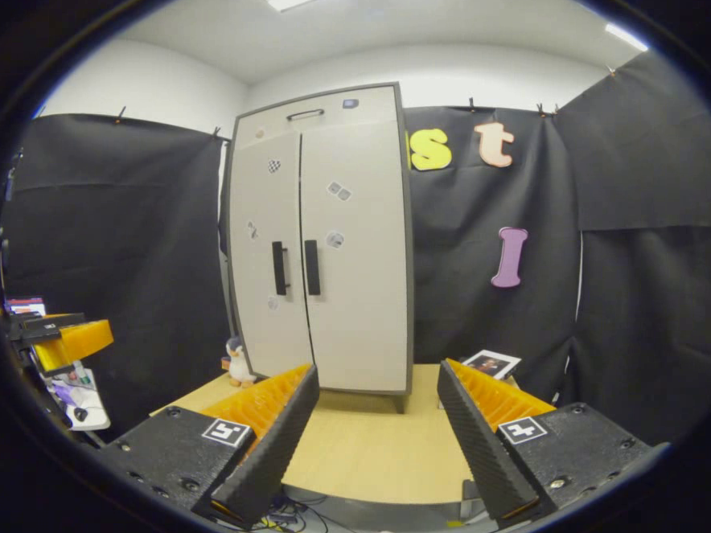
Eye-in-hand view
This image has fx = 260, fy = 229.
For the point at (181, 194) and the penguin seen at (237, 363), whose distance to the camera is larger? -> Looks like the point at (181, 194).
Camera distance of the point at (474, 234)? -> About 1066 mm from the camera.
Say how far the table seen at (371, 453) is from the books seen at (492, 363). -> roughly 513 mm
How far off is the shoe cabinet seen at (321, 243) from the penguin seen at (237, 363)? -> Looks like 635 mm.
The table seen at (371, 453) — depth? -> That's 475 mm.
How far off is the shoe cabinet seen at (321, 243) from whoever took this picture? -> 621 mm.
